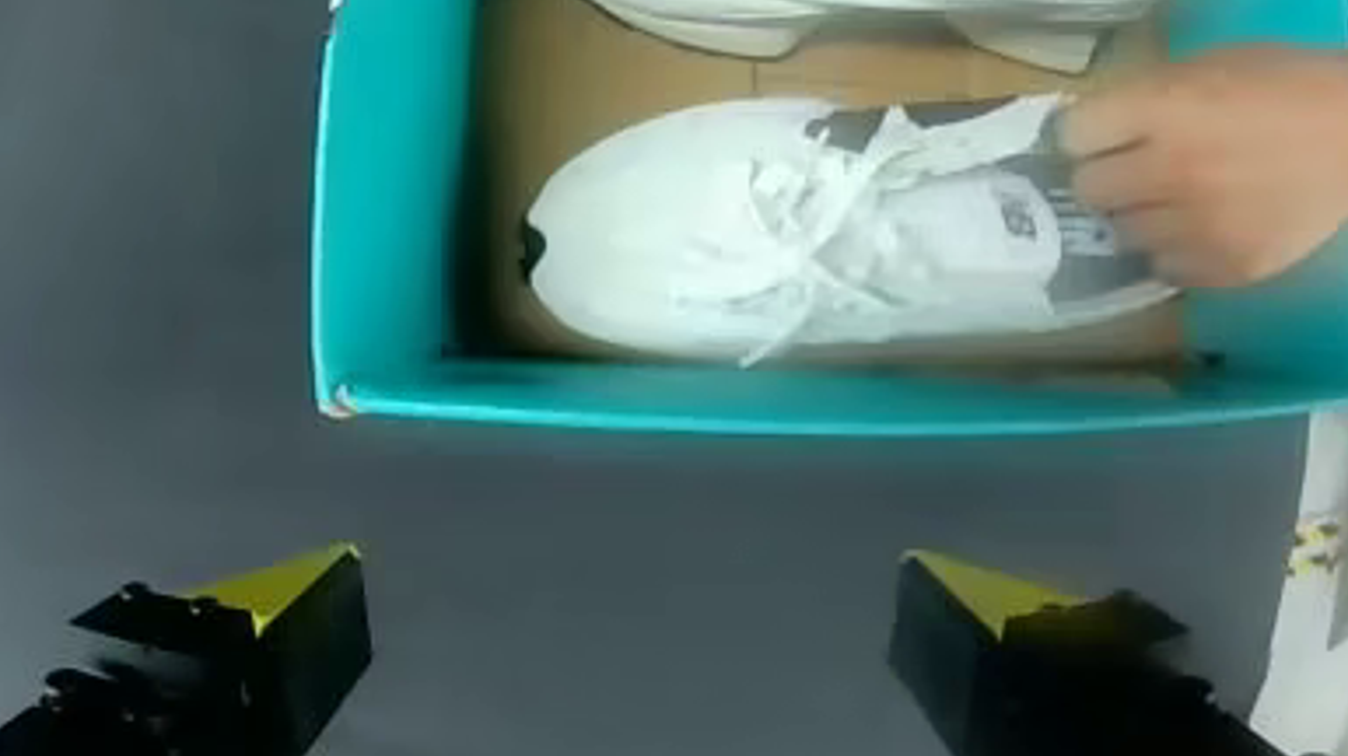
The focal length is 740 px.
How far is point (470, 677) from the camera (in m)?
0.350
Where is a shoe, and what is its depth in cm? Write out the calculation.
Position in the image: (730, 232)
Opposite edges: (830, 106), (853, 339)
Size in the image = √((853 - 830)² + (339 - 106)²) = 234 px
True size ≈ 8.7 cm
Depth = focal length · true size / size in the image = 740 · 8.7 / 234 = 27.5 cm
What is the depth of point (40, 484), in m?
0.347
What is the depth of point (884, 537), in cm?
35.0
